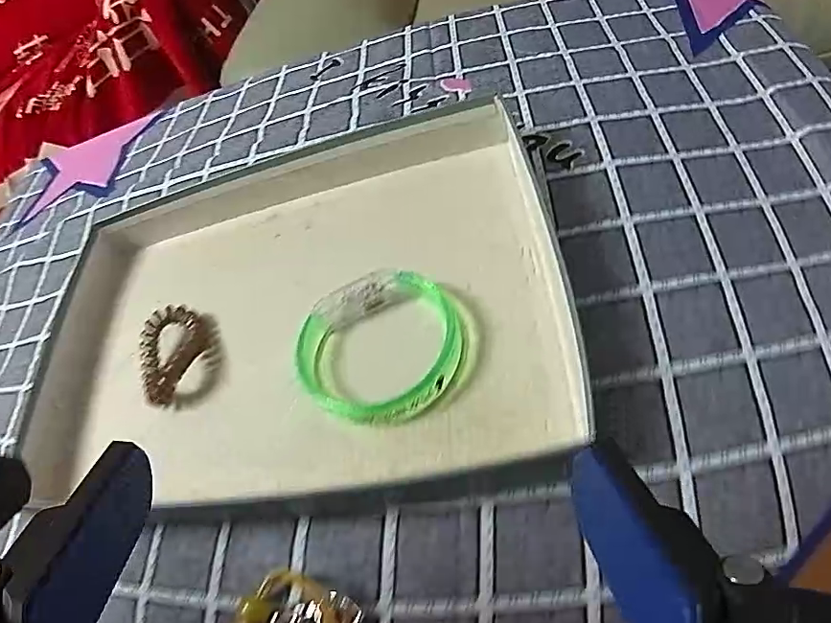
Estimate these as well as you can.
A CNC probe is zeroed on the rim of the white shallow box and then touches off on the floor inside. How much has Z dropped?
3 cm.
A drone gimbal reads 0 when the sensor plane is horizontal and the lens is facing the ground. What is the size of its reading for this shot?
39°.
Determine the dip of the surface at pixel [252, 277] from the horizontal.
1°.
